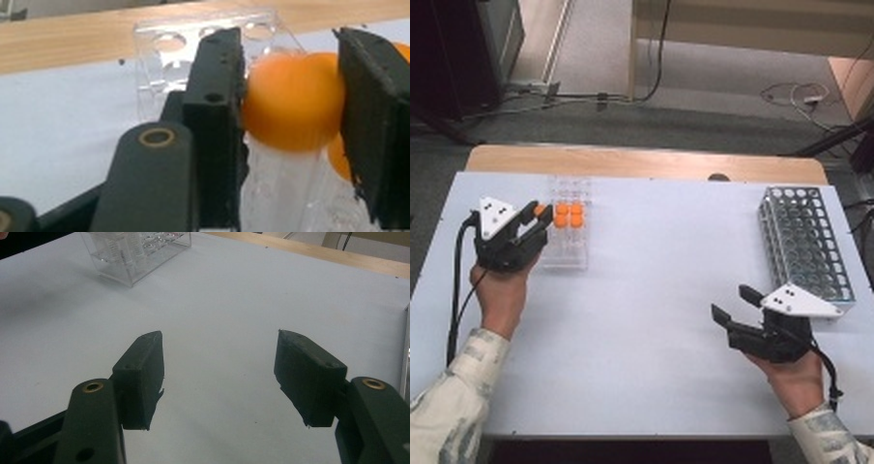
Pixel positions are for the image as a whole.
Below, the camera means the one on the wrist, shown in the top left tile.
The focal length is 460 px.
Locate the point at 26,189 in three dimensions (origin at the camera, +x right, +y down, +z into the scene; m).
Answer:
(-0.091, 0.036, 0.249)

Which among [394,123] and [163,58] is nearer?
[394,123]

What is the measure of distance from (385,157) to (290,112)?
2.4 cm

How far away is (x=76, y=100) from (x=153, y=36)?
0.299 feet

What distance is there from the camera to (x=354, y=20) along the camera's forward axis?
0.410m

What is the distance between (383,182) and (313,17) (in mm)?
353

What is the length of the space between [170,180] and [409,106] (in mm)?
41

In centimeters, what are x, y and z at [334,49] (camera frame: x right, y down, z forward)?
(10.0, -5.1, 34.4)

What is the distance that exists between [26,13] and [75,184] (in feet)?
4.935

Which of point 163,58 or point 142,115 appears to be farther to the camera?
point 142,115

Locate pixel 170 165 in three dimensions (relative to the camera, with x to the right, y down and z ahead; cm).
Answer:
(-0.5, 0.7, 6.6)

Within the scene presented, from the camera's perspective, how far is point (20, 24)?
1.297 feet

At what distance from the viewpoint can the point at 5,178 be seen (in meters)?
0.254

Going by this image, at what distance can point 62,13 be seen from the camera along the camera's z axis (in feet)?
5.276

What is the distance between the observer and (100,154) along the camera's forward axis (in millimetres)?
266

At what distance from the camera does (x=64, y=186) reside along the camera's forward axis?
0.250 metres

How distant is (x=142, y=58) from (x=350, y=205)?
0.145 m

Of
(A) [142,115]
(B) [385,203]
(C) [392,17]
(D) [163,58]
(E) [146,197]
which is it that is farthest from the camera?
(C) [392,17]

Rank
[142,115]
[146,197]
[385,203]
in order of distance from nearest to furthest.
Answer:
[146,197] < [385,203] < [142,115]

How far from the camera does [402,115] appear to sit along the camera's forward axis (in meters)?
0.074

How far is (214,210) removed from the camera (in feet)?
0.274

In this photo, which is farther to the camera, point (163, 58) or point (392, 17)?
point (392, 17)

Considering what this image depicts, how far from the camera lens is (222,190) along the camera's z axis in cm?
8.2
